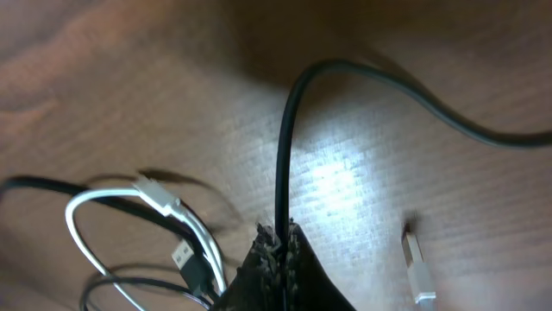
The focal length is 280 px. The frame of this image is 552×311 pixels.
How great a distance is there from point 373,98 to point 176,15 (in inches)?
3.06

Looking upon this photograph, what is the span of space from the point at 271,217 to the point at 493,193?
0.096m

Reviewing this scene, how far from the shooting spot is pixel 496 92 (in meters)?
0.095

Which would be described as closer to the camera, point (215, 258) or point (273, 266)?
point (273, 266)

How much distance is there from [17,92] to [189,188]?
0.090 m

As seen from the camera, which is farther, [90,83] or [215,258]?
[215,258]

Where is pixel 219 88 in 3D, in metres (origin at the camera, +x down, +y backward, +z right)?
(-0.026, -0.111, -0.022)

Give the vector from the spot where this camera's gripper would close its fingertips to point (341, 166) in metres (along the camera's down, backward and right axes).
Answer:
(-0.030, -0.024, 0.029)

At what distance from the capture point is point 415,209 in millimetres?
123

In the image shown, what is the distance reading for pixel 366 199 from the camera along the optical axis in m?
0.125

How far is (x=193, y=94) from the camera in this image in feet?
0.376

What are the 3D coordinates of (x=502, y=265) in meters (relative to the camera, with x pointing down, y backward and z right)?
(0.052, -0.130, 0.107)

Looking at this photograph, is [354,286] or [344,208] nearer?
[344,208]

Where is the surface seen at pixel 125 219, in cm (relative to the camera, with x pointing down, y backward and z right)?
(3.7, -15.9, -8.5)

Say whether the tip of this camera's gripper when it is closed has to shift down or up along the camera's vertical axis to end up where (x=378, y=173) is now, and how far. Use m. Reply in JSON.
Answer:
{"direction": "up", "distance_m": 0.027}

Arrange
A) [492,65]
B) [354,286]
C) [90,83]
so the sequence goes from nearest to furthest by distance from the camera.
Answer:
1. [492,65]
2. [90,83]
3. [354,286]

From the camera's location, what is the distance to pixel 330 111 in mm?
108

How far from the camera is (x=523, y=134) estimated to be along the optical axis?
10.0 centimetres

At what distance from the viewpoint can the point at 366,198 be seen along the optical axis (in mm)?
125

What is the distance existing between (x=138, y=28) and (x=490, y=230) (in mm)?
168

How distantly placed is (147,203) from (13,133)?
7.5 centimetres

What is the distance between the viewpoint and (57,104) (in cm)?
12.9

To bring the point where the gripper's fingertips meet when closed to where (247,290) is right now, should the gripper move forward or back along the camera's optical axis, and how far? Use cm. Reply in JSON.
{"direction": "back", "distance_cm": 3.7}

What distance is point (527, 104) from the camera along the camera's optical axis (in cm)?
9.5

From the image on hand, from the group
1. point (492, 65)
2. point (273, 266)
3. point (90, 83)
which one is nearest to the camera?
point (273, 266)

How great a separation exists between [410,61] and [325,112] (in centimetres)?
3.4

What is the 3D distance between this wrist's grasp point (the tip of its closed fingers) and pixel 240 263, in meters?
0.074
